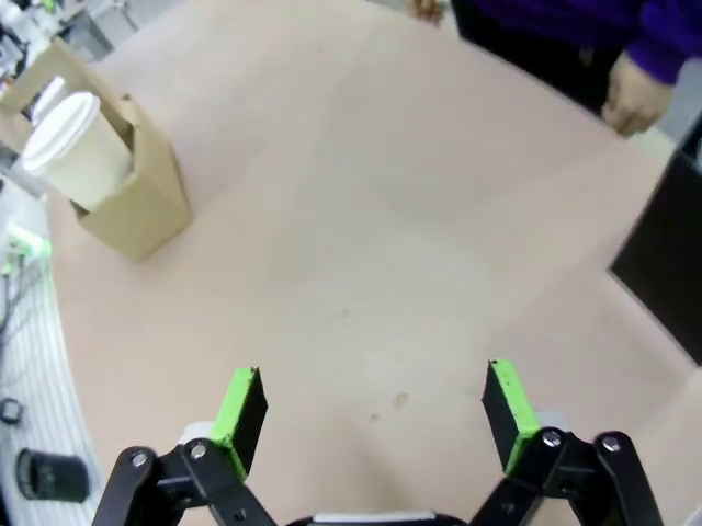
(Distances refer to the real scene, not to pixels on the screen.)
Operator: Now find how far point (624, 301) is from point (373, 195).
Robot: ~226 mm.
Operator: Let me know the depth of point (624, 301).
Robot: ~248 mm.
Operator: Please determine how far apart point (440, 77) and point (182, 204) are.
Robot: ~307 mm.
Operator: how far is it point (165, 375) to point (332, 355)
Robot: ~161 mm.
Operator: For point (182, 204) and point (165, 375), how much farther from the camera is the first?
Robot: ~64 mm.
